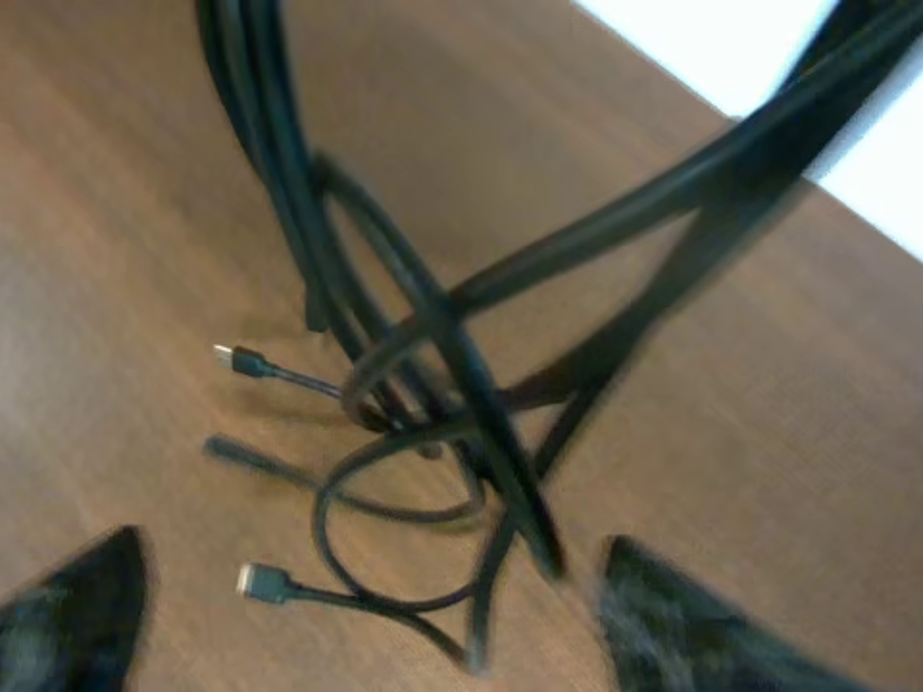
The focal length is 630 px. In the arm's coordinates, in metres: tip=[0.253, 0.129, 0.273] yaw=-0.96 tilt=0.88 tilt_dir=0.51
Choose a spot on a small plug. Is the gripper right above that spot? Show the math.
Small plug: at (266, 585)
Where the gripper would land: (319, 622)
Gap right in the picture ≈ -0.031 m
Gap up in the picture ≈ 0.019 m
Picture right, in the arm's axes = (cos(yaw), sin(yaw)) = (cos(-0.96), sin(-0.96)) = (0.574, -0.819)
Picture up, in the arm's axes = (-sin(yaw), cos(yaw)) = (0.819, 0.574)
Move = gap right × picture right + gap up × picture up = -0.031 × (0.574, -0.819) + 0.019 × (0.819, 0.574) = (-0.002, 0.036) m
Target = tip + move = (0.253, 0.129) + (-0.002, 0.036) = (0.251, 0.165) m
Distance to move = √((-0.002)² + 0.036²) = 0.036 m
Lined up (within 0.02 m)? 0.036 ≥ 0.02, so no
